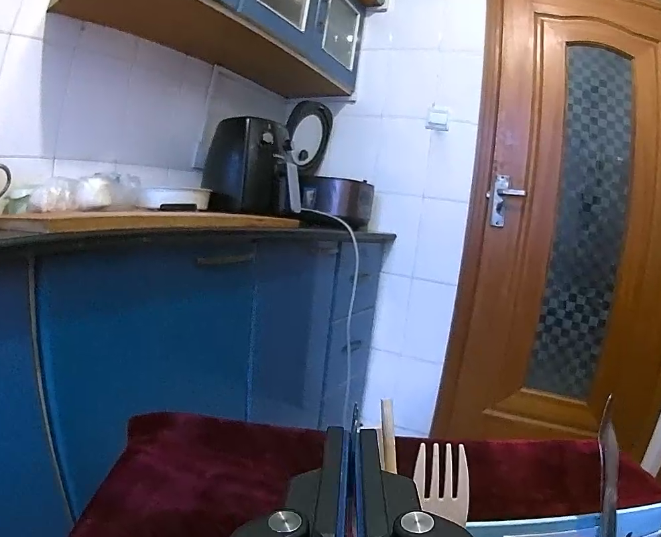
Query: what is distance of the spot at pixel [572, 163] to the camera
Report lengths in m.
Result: 1.199 metres
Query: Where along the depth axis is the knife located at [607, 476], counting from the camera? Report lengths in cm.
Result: 14.0 centimetres
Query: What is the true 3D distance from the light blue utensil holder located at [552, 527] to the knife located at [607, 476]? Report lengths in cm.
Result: 3.6 centimetres
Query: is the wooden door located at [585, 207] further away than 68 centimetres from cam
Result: Yes
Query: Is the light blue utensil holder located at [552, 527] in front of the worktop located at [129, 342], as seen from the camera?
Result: Yes
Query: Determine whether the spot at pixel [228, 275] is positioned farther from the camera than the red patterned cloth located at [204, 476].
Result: Yes
